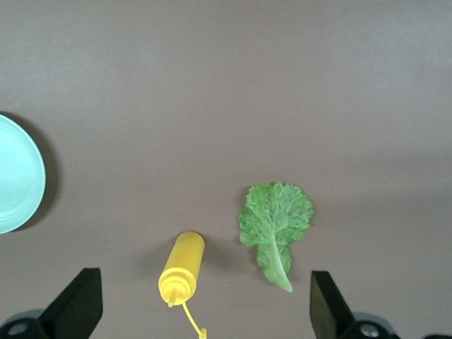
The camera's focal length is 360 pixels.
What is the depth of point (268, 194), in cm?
55.3
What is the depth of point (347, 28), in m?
0.529
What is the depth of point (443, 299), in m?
0.588
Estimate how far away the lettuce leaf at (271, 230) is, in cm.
58.1
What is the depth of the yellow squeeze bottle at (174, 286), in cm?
44.3
